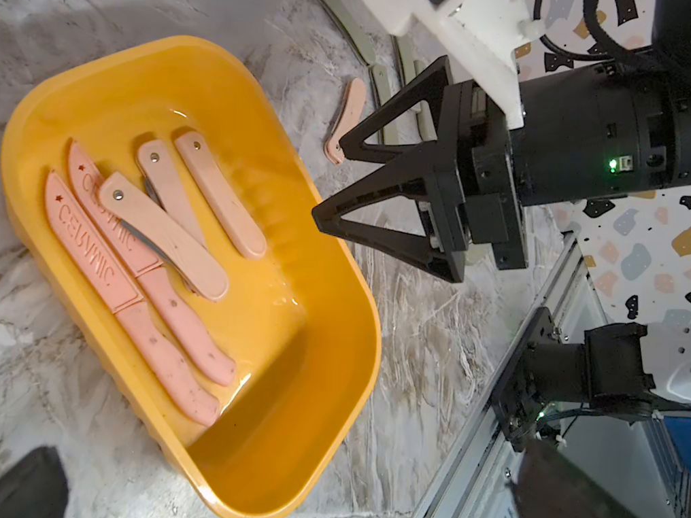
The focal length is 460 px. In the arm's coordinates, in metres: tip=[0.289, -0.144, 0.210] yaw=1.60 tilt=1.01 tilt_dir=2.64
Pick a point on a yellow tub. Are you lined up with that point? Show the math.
Yellow tub: at (295, 321)
Spot straight below the gripper: (50, 417)
Error right in the picture ≈ 0.162 m
Error up in the picture ≈ 0.057 m
Picture right, in the arm's axes = (cos(yaw), sin(yaw)) = (cos(1.60), sin(1.60)) = (-0.029, 1.000)
Picture up, in the arm's axes = (-sin(yaw), cos(yaw)) = (-1.000, -0.029)
Move = error right × picture right + error up × picture up = 0.162 × (-0.029, 1.000) + 0.057 × (-1.000, -0.029) = (-0.062, 0.160) m
Target = tip + move = (0.289, -0.144) + (-0.062, 0.160) = (0.227, 0.016) m
Distance to move = √((-0.062)² + 0.160²) = 0.172 m
Lined up (within 0.02 m)? 0.172 ≥ 0.02, so no
